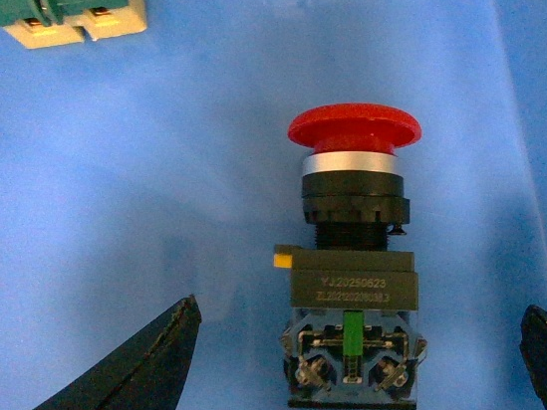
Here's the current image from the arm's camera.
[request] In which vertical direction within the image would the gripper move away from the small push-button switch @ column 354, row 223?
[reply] down
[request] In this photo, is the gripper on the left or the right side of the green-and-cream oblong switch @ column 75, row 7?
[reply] right
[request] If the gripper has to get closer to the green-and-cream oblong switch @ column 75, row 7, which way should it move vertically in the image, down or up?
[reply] up
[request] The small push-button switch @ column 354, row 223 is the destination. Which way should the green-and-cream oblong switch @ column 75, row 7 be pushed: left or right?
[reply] right
